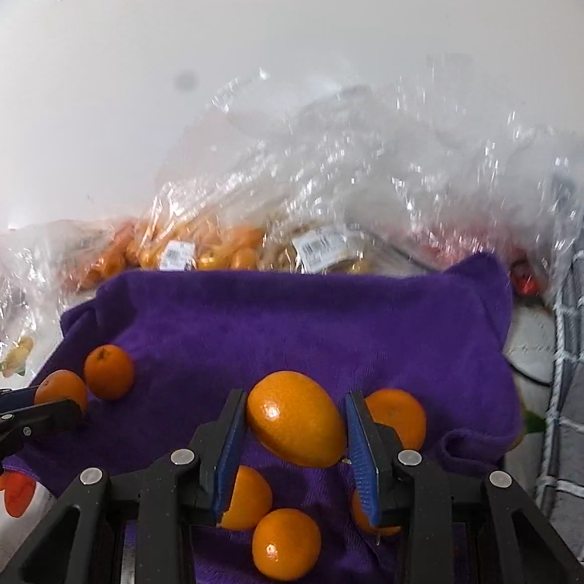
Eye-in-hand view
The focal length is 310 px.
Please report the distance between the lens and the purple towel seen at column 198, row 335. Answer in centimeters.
Roughly 25.1cm.

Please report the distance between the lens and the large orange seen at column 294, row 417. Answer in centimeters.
Roughly 10.7cm.

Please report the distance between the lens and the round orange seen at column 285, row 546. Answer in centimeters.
Roughly 10.5cm.

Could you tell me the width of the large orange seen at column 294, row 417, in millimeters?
Probably around 30mm.

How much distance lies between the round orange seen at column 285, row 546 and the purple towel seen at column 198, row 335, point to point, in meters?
approx 0.184m

